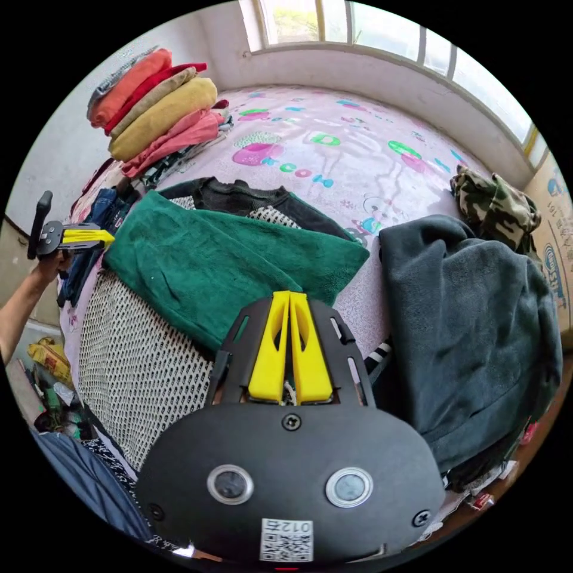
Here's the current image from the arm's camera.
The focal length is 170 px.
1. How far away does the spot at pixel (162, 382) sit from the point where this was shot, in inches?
Around 9.9in.
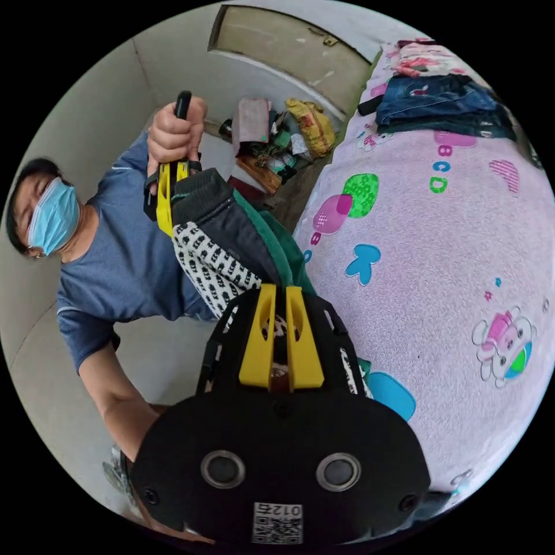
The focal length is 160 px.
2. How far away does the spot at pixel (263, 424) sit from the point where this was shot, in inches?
Around 1.6in.
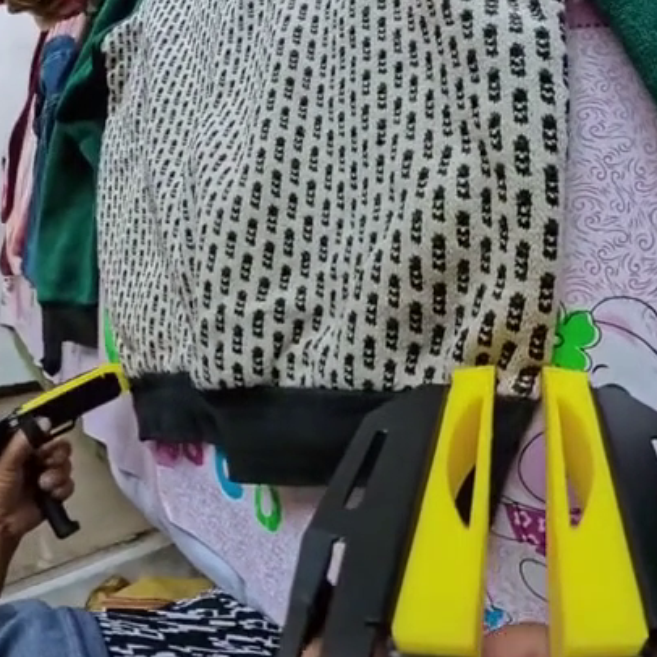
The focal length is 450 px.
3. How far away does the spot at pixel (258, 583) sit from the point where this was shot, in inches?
Around 17.0in.
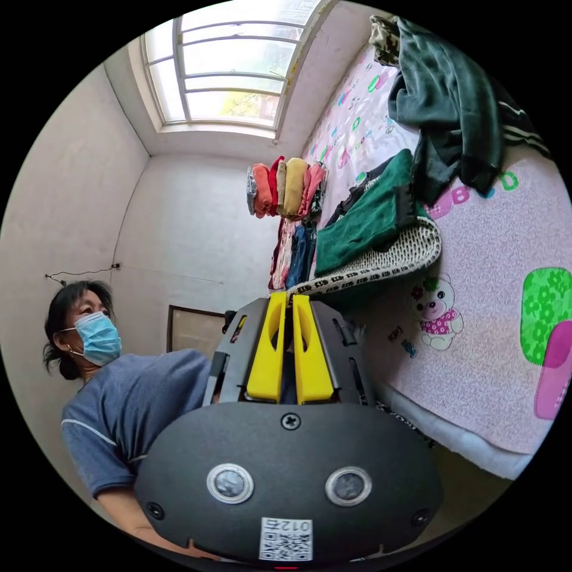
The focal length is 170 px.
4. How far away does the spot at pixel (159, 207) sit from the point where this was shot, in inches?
Around 93.6in.
